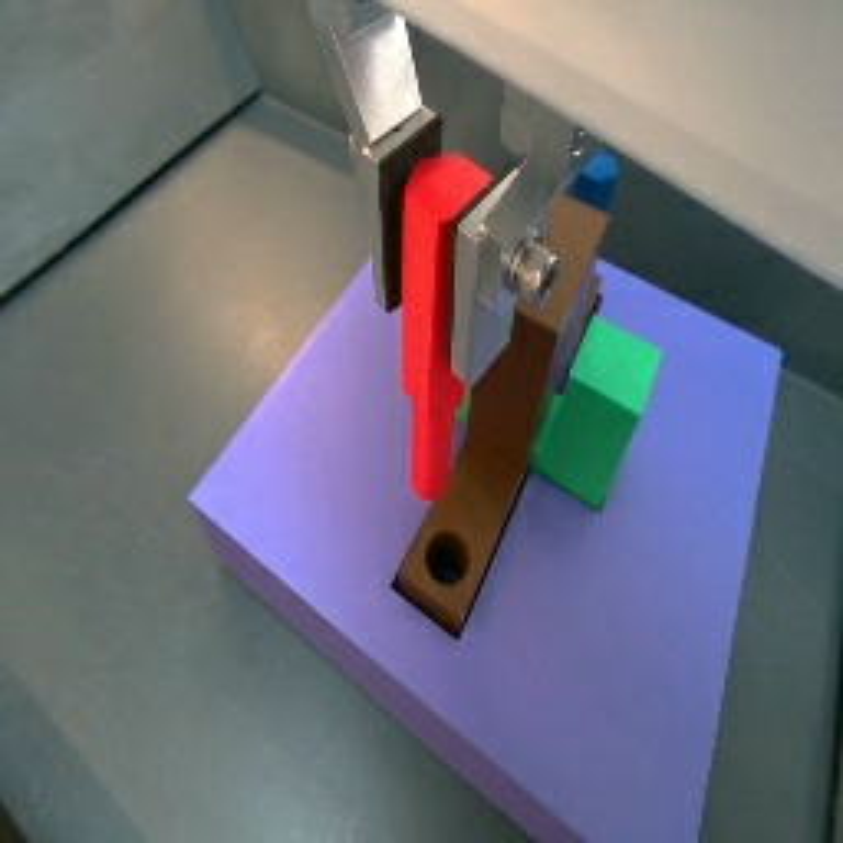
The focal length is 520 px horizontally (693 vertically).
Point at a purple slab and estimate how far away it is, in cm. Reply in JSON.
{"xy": [581, 693], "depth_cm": 20.3}
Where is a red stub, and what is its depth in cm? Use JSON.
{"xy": [439, 192], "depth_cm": 12.6}
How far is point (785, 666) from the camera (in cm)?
26.3
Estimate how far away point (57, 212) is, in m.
0.39
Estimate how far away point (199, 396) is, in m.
0.33
